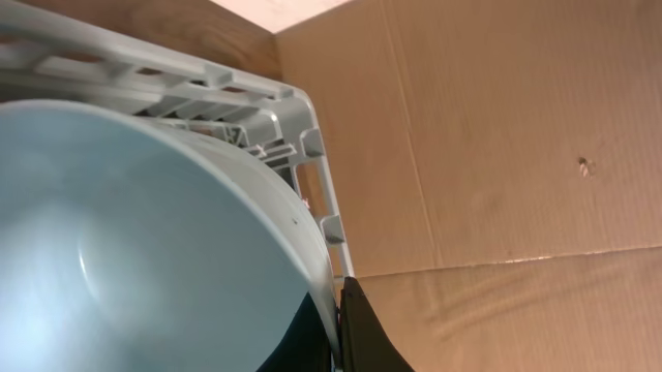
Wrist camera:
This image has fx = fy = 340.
The camera is separated from the round light blue bowl at pixel (123, 238) by 13.8 cm.
The photo places the spot at (275, 149) at a depth of 36.0 cm.
Looking at the spot at (224, 117) and the spot at (352, 213), what sits nearer the lens is the spot at (224, 117).
Comparing how far the spot at (498, 19) and the spot at (222, 119) are from the camera, the farther is the spot at (498, 19).
Taking depth into account, the round light blue bowl at pixel (123, 238) and the spot at (258, 84) are 17.1 cm apart.
As far as I can tell, the spot at (258, 84) is 27.1 cm from the camera.
Measured point to point, the spot at (224, 117) and the spot at (352, 213) are 26.1 cm apart.
